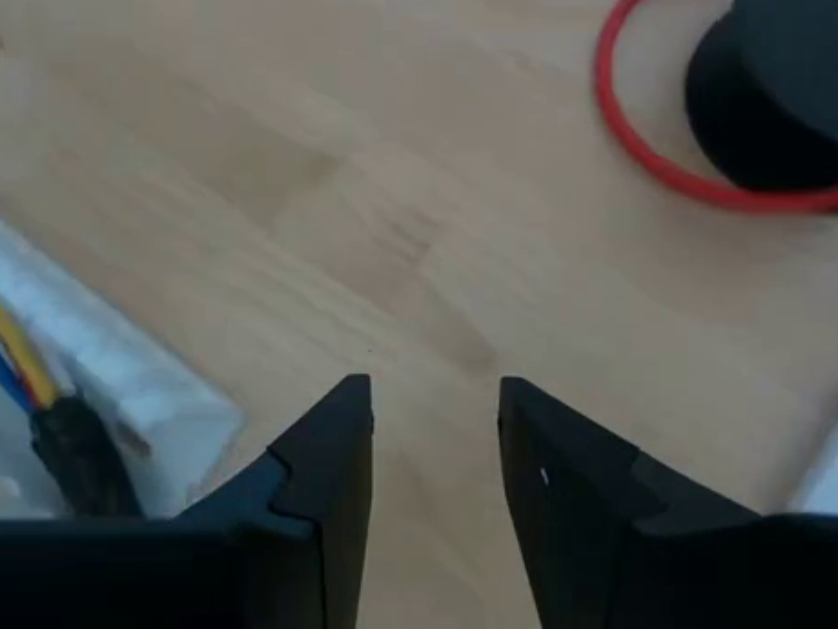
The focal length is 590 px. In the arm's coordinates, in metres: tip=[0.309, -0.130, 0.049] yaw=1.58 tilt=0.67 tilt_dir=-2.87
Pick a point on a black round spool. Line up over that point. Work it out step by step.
Black round spool: pixel (818, 106)
Where the gripper would land: (451, 427)
Error right in the image ≈ 0.081 m
Error up in the image ≈ 0.060 m
Image right, in the arm's axes = (cos(yaw), sin(yaw)) = (cos(1.58), sin(1.58)) = (-0.009, 1.000)
Image up, in the arm's axes = (-sin(yaw), cos(yaw)) = (-1.000, -0.009)
Move = error right * image right + error up * image up = 0.081 * (-0.009, 1.000) + 0.060 * (-1.000, -0.009) = (-0.061, 0.080) m
Goal = tip + move = (0.309, -0.130) + (-0.061, 0.080) = (0.248, -0.050) m
Length of the move = sqrt((-0.061)^2 + 0.080^2) = 0.101 m
Lined up already (within 0.02 m)? 0.101 >= 0.02, so no
